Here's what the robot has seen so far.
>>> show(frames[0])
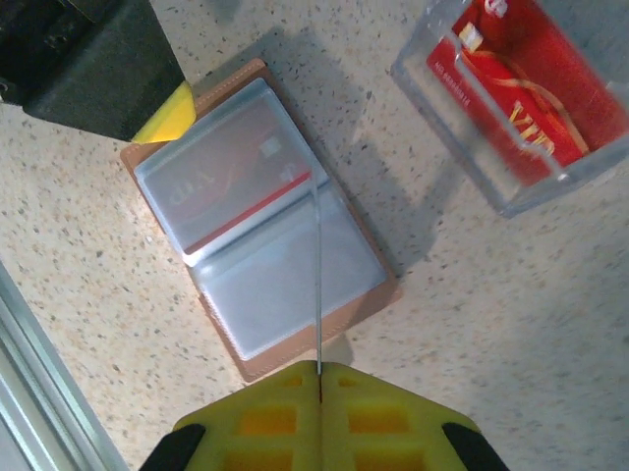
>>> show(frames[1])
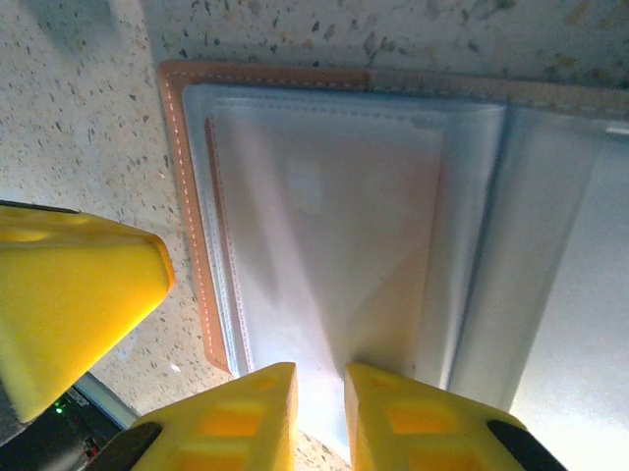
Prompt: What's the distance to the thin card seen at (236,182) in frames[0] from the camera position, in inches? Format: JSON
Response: {"result_in": 8.4}

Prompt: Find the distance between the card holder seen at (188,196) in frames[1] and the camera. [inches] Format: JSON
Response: {"result_in": 4.8}

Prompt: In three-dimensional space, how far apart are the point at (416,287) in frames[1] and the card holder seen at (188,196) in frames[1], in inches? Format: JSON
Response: {"result_in": 3.1}

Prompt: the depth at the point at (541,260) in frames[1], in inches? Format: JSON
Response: {"result_in": 2.6}

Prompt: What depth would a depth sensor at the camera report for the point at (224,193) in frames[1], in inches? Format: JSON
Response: {"result_in": 4.1}

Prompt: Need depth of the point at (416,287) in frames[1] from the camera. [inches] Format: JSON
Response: {"result_in": 3.1}

